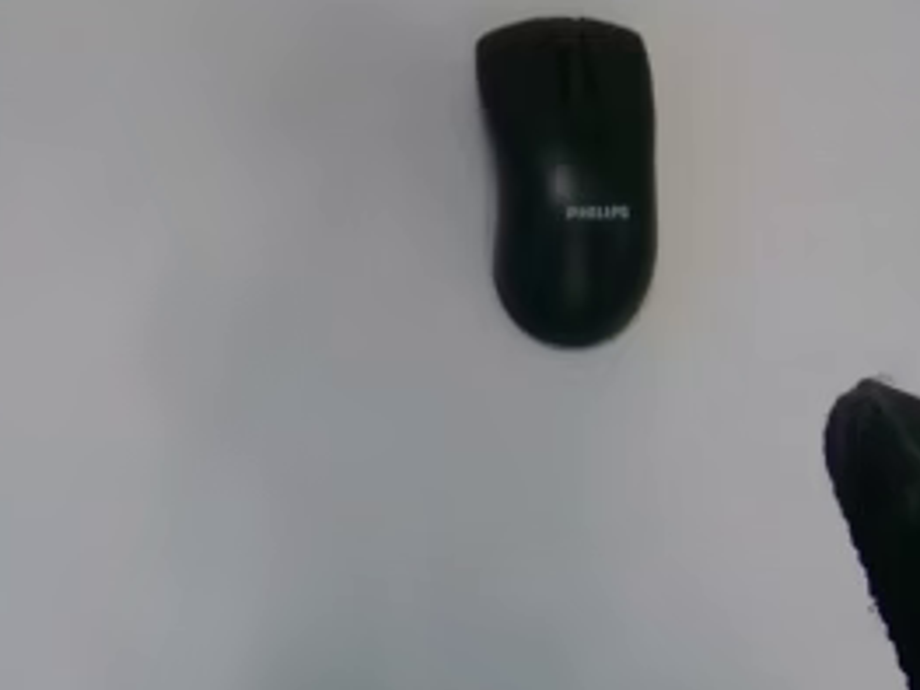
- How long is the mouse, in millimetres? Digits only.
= 110
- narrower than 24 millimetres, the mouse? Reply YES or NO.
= NO
